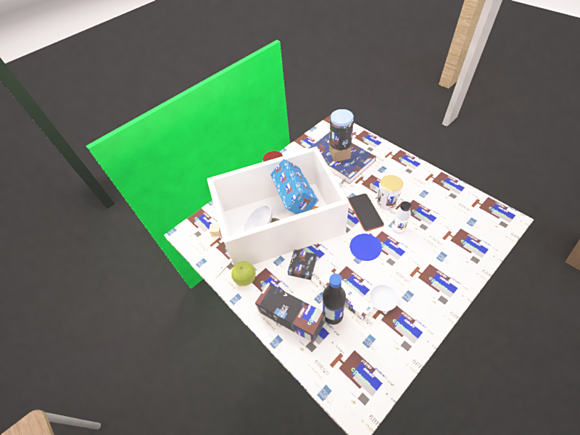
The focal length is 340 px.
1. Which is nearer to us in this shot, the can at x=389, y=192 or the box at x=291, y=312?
The nearer one is the box.
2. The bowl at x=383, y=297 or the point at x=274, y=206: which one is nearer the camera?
The bowl at x=383, y=297.
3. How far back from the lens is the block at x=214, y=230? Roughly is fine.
About 116 cm.
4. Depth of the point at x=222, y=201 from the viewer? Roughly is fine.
119 cm.
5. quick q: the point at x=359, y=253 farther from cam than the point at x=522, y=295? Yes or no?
No.
